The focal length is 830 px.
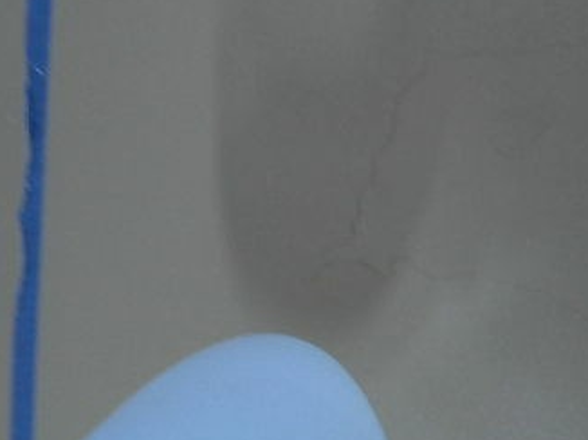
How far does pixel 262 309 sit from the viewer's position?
11.39 inches

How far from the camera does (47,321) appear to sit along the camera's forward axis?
316mm

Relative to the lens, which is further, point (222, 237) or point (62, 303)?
point (62, 303)

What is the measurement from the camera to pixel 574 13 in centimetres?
24.1

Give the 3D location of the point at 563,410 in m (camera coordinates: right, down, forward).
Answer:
(0.086, 0.060, 0.265)

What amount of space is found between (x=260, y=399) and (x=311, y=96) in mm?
136

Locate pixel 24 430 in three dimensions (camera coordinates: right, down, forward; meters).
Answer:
(-0.102, 0.079, 0.327)

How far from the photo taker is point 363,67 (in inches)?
10.36

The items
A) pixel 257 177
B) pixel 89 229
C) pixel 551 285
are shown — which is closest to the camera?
pixel 551 285

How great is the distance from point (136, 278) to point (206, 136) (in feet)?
0.192

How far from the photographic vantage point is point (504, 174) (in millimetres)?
257

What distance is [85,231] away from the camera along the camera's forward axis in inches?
11.96

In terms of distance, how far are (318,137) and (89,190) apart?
8.7 centimetres

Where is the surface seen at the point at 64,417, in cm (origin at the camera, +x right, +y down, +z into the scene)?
(-8.5, 7.3, 32.1)

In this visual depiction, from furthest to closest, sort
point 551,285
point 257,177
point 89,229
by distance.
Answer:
point 89,229 > point 257,177 > point 551,285

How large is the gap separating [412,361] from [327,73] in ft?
0.324

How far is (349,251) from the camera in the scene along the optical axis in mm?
276

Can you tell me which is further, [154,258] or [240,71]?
[154,258]

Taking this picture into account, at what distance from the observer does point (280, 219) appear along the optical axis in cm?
28.1

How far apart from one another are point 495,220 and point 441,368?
0.053m

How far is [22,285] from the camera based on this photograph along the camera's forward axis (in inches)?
12.43

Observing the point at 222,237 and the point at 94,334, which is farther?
the point at 94,334
